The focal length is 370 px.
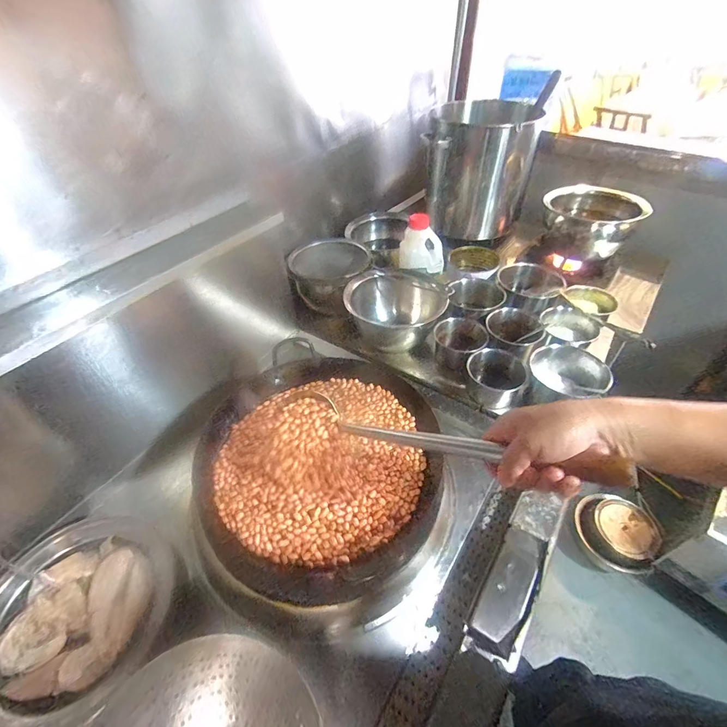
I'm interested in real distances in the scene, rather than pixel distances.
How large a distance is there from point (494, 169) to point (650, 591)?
1.598m

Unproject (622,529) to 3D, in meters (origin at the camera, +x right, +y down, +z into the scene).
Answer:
(0.921, 0.591, 1.317)

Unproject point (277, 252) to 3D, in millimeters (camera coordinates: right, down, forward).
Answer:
(-285, -365, 1219)

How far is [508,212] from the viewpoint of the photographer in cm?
137.8

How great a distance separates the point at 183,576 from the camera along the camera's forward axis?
0.684 metres

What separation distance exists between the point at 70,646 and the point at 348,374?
653mm

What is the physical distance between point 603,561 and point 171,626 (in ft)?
4.701

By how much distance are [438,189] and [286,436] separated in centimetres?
110.7

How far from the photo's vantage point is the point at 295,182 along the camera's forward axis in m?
1.153

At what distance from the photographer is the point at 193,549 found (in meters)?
0.702

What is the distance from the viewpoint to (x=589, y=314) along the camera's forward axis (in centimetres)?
97.8

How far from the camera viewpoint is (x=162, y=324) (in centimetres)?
113.7

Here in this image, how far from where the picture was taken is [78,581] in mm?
644

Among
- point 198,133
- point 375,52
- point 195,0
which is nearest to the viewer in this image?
point 195,0

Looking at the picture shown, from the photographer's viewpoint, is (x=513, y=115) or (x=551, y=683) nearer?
(x=551, y=683)

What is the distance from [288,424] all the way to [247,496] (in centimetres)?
14.0

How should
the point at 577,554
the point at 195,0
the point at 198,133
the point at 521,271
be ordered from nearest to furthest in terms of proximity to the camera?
the point at 195,0
the point at 198,133
the point at 521,271
the point at 577,554

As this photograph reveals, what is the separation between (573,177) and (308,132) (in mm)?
1218

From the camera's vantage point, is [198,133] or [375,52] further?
[375,52]

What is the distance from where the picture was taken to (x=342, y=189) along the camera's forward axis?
55.65 inches

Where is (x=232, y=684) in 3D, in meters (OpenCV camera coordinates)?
(-0.189, 0.463, 0.533)

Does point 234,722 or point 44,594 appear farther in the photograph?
point 44,594

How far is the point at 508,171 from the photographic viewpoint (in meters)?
1.240
